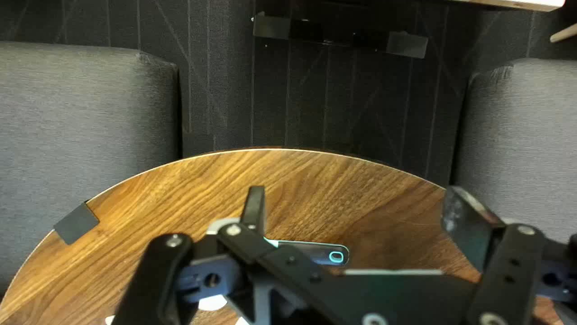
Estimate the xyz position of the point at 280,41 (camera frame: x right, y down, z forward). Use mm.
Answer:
(-42, -475, 1283)

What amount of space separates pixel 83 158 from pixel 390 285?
1.177 meters

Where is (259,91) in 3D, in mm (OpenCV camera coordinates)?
(-125, -289, 1329)

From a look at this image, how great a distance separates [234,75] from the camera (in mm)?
1327

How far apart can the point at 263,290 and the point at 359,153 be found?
4.190ft

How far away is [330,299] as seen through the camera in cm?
7.5

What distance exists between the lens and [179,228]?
14.01 inches

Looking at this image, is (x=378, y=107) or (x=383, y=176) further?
(x=378, y=107)

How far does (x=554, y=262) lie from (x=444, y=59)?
4.242 feet

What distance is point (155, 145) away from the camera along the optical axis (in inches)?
44.19

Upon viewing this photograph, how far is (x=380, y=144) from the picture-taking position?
1.322 meters

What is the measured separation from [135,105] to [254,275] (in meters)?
1.090

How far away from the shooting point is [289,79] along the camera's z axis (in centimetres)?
130.8

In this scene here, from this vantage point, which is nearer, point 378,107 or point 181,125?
point 378,107

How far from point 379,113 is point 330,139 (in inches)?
8.55

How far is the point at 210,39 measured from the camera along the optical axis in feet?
4.306

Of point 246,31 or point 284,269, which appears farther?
point 246,31

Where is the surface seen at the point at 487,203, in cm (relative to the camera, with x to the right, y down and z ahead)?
(60.5, 12.3, 101.7)

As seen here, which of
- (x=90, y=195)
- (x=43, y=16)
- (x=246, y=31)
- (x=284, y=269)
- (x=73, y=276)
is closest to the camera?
(x=284, y=269)

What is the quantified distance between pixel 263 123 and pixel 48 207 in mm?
798

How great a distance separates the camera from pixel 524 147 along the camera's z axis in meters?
0.939

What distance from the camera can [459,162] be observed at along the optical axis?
114.3 centimetres

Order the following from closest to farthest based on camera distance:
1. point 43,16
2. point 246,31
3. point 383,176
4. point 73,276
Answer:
point 383,176 < point 73,276 < point 246,31 < point 43,16
